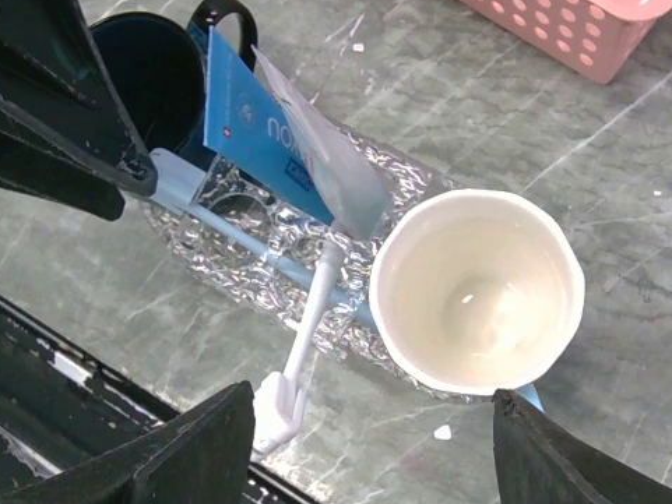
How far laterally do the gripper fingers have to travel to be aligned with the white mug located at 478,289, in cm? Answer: 4.7 cm right
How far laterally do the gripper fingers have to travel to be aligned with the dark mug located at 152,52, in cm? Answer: 12.7 cm left
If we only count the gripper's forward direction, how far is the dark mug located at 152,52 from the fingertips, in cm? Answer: 24.6 cm
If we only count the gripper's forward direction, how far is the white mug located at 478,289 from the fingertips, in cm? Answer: 12.3 cm
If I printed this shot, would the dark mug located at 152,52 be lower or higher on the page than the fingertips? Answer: higher
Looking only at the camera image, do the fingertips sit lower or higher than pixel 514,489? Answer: higher
